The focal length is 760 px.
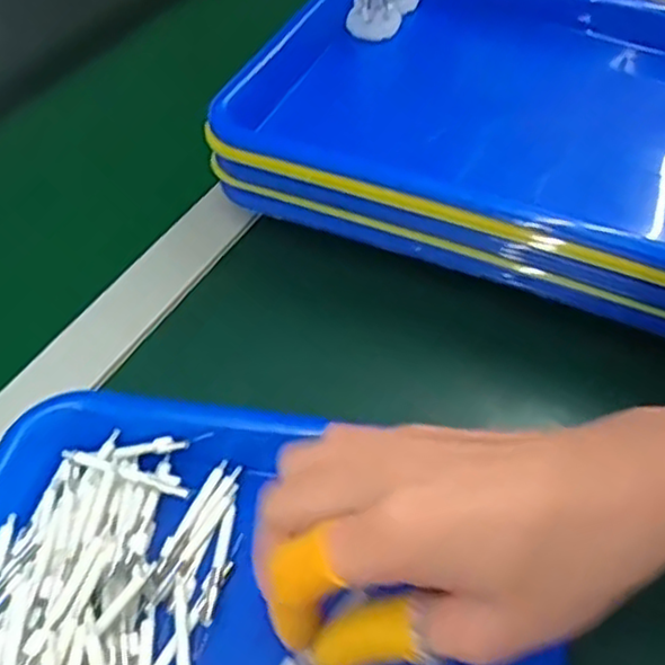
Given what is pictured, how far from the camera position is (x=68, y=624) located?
0.989 feet

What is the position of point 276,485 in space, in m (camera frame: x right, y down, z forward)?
(-0.020, 0.056, 0.289)

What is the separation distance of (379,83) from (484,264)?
0.181 m

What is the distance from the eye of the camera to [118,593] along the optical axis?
0.313m

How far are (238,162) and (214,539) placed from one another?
19.9 centimetres

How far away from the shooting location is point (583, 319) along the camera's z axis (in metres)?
0.396

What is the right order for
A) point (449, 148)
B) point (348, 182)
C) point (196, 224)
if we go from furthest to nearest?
point (449, 148) → point (196, 224) → point (348, 182)

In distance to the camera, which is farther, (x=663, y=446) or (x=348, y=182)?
(x=348, y=182)

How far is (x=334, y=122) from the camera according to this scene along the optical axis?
19.53 inches

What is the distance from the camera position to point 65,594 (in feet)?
1.029

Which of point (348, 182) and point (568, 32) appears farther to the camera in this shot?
point (568, 32)

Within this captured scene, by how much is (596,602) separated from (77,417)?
0.782 ft

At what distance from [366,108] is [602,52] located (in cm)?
16.7

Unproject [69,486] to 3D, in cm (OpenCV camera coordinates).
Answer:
(-11.2, 6.5, 34.6)

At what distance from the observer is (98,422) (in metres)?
0.366

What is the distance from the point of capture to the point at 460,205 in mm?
380

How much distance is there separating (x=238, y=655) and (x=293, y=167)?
9.19 inches

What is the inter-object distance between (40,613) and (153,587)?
0.134 ft

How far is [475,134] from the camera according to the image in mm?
504

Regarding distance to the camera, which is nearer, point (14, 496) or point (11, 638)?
point (11, 638)

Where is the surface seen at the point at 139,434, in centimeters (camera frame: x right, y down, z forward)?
(-8.8, 4.6, 36.6)

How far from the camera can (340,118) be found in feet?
1.638

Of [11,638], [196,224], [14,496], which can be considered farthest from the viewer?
[196,224]
